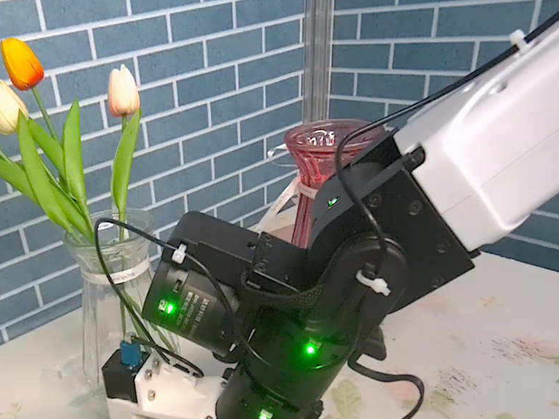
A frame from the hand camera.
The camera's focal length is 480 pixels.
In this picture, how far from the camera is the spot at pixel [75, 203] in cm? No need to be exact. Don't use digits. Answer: Forty-two centimetres
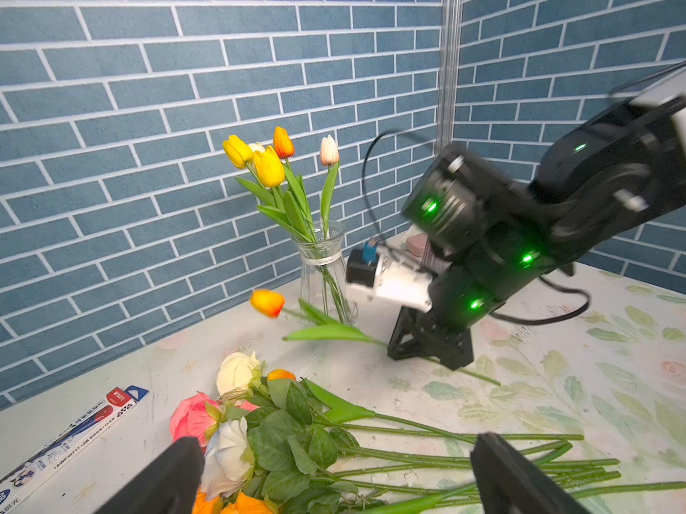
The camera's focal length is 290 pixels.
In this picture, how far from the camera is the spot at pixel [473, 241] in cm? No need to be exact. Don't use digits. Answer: Twenty-two centimetres
